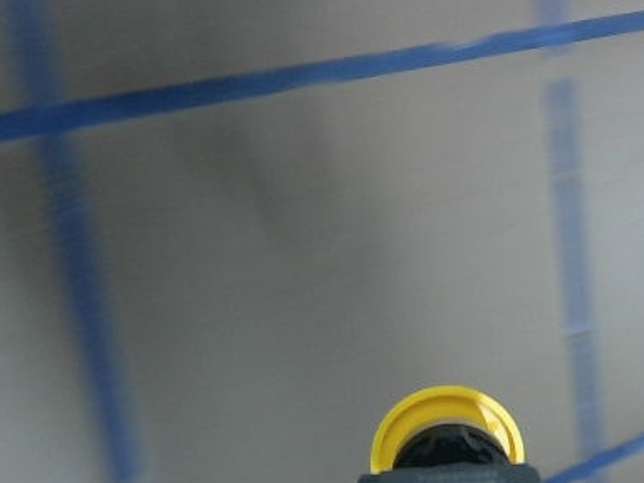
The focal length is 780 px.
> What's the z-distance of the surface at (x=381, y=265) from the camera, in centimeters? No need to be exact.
37
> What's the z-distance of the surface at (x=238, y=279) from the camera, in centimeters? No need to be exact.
35
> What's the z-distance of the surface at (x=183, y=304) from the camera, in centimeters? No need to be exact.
34
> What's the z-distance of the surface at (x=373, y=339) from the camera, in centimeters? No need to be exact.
37
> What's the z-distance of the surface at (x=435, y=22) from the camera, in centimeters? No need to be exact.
37
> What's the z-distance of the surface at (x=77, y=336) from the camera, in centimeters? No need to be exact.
32
